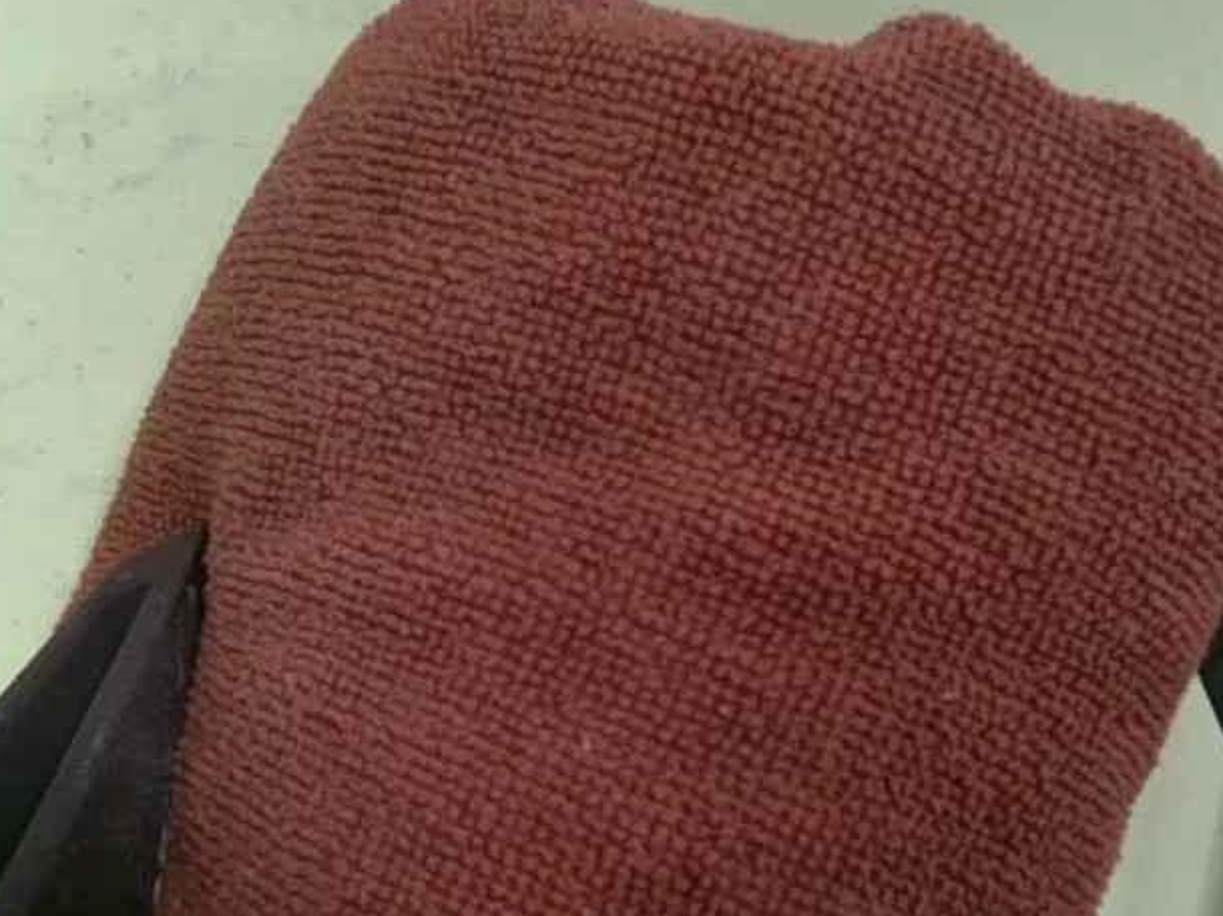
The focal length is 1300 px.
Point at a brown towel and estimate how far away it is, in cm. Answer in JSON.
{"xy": [756, 362], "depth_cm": 8.6}
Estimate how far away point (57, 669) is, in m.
0.094
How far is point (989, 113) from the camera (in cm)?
8.5
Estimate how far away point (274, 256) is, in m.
0.103
